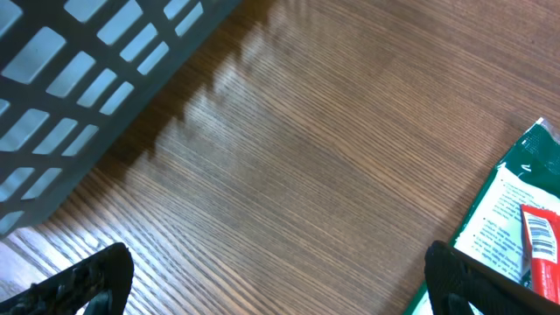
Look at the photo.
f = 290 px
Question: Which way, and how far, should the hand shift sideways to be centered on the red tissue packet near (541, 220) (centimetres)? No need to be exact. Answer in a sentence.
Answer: The left/right displacement of the red tissue packet near (541, 220) relative to the tool tip is 18 centimetres right.

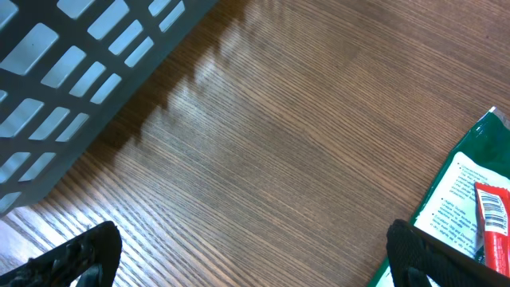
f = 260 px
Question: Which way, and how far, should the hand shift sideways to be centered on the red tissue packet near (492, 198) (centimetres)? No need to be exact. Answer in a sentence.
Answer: The left/right displacement of the red tissue packet near (492, 198) relative to the tool tip is 18 centimetres right.

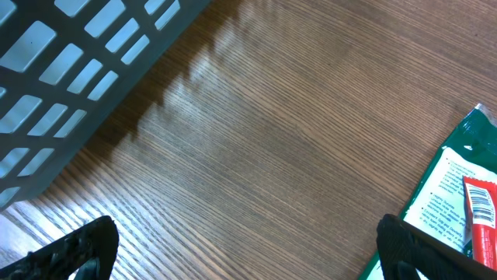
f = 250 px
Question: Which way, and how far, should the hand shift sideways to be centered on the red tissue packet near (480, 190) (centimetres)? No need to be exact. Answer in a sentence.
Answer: The left/right displacement of the red tissue packet near (480, 190) relative to the tool tip is 19 centimetres right.

